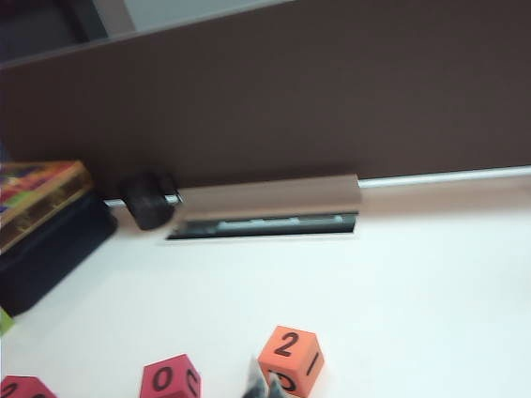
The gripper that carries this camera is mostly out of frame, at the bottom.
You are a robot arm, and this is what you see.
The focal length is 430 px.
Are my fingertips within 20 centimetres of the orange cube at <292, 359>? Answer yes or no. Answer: no
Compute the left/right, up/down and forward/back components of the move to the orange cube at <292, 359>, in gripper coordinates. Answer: left: 1.1 centimetres, then down: 27.9 centimetres, then forward: 24.9 centimetres
